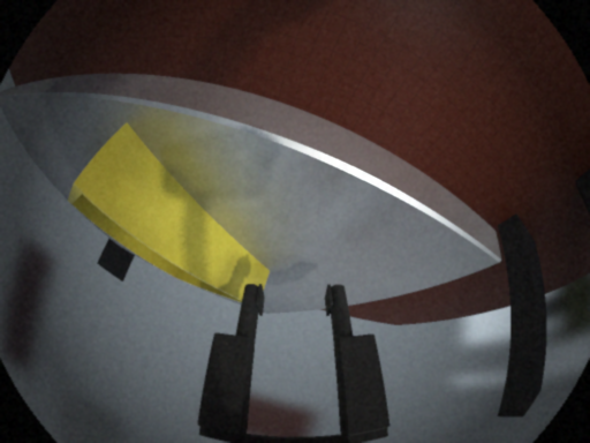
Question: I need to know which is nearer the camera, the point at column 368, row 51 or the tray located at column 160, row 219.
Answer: Should be the tray located at column 160, row 219.

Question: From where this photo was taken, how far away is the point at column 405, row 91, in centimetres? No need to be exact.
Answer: The point at column 405, row 91 sits about 49 cm away.

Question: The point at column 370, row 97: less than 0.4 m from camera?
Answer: no

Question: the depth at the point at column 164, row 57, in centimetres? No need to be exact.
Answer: It's roughly 51 cm from the lens.

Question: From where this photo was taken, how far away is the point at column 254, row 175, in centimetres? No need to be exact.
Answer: Somewhere near 10 cm.

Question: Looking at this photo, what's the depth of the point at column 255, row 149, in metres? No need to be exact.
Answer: I'd say 0.08 m.

